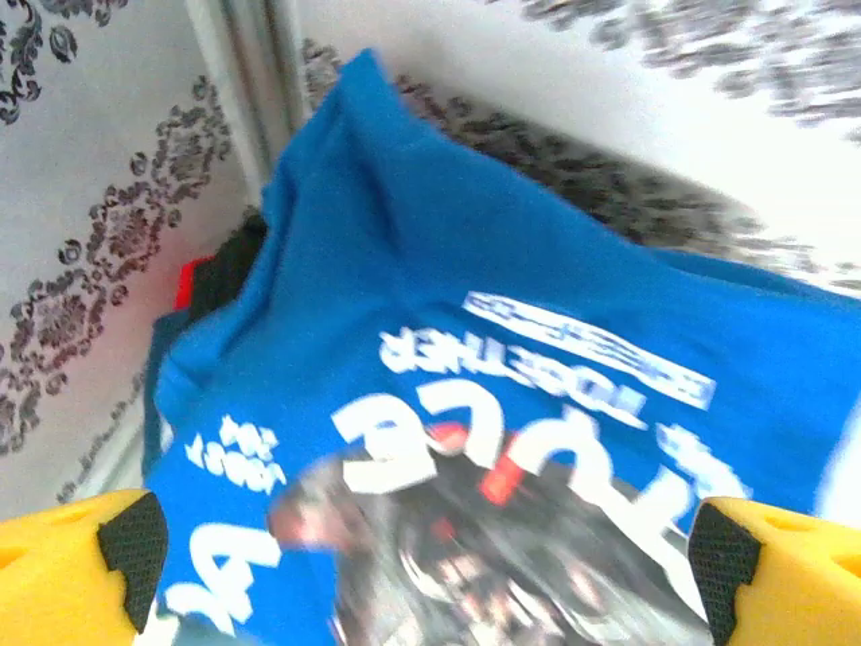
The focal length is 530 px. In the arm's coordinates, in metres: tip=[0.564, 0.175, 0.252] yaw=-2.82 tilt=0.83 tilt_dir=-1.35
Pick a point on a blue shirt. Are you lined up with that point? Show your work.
Blue shirt: at (444, 271)
Spot straight below the gripper: (391, 526)
Error right in the image ≈ 0.014 m
Error up in the image ≈ 0.083 m
Image right, in the arm's axes = (cos(yaw), sin(yaw)) = (cos(-2.82), sin(-2.82)) = (-0.949, -0.316)
Image up, in the arm's axes = (-sin(yaw), cos(yaw)) = (0.316, -0.949)
Move = error right × image right + error up × image up = 0.014 × (-0.949, -0.316) + 0.083 × (0.316, -0.949) = (0.013, -0.083) m
Goal = tip + move = (0.564, 0.175) + (0.013, -0.083) = (0.577, 0.092) m
Distance to move = √(0.013² + (-0.083)²) = 0.084 m
Lined up (within 0.02 m)? 0.084 ≥ 0.02, so no
